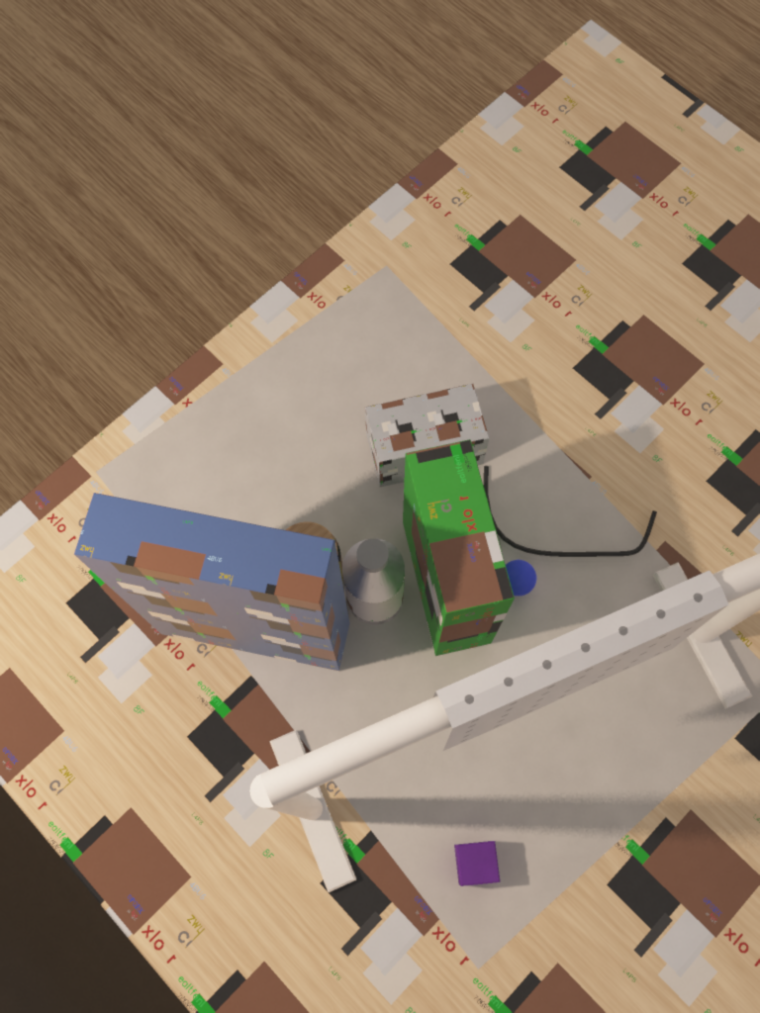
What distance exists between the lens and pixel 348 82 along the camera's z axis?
2376 millimetres

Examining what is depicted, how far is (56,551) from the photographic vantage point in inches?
43.26

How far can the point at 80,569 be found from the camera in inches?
42.99

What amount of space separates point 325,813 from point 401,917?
0.412 feet

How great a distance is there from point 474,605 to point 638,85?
0.828m

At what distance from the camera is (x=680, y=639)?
74.2cm

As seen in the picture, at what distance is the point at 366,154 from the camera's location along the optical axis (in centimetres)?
230.6

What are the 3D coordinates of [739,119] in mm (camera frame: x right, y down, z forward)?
(858, -924, 2330)

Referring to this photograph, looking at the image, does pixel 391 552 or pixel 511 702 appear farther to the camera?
pixel 391 552

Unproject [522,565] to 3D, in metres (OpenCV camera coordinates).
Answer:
(0.153, 0.063, 1.050)

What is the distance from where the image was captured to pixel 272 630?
2.968 feet

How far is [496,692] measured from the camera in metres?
0.635

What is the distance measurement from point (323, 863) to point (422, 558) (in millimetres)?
321

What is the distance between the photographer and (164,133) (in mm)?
2332

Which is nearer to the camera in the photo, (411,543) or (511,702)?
(511,702)

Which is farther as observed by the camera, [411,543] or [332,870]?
[411,543]

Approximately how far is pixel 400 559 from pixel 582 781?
1.000 ft
